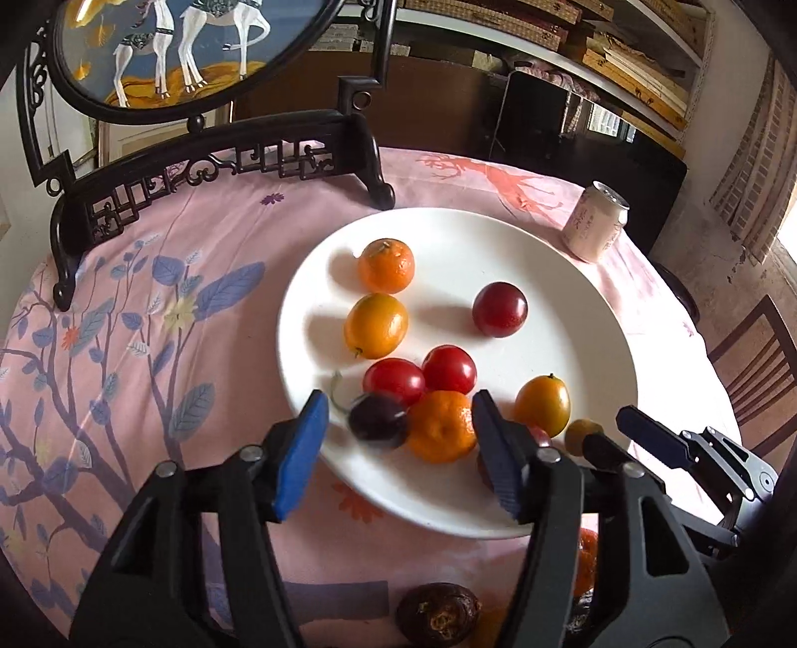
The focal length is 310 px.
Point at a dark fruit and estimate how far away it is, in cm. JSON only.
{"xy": [499, 307], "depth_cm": 19.2}
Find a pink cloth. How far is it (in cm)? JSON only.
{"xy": [159, 363], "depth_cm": 15.9}
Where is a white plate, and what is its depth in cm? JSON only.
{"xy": [571, 336], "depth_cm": 22.6}
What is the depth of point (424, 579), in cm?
11.3
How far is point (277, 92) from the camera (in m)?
0.72
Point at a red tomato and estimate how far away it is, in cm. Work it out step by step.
Pixel: (449, 370)
Edges: (421, 366), (476, 371)
Size in the image = √((476 − 421)² + (371 − 366)²) = 55 px
True size ≈ 3.1 cm
Depth = focal length × true size / size in the image = 310 × 3.1 / 55 = 17.5 cm
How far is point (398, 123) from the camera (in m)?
0.83
